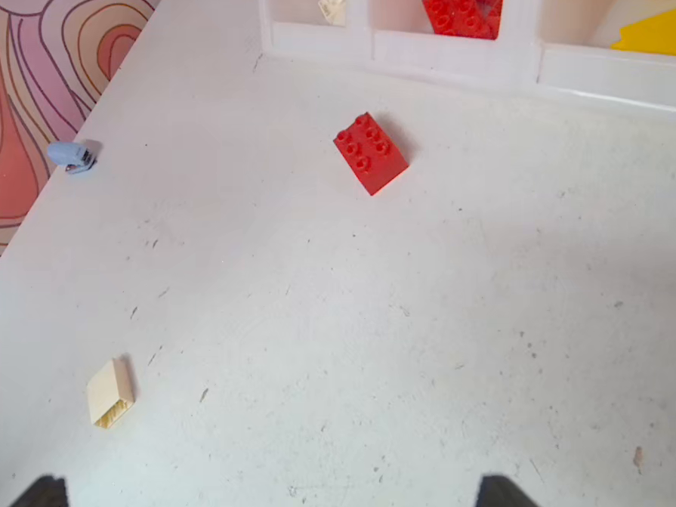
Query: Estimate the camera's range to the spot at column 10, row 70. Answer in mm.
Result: Roughly 635 millimeters
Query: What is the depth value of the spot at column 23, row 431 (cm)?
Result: Roughly 44.2 centimeters
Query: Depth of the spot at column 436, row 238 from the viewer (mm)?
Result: Roughly 324 millimeters
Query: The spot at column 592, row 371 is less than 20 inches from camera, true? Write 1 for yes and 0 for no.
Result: 1
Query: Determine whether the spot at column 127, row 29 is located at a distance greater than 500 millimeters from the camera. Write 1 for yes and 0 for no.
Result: 1
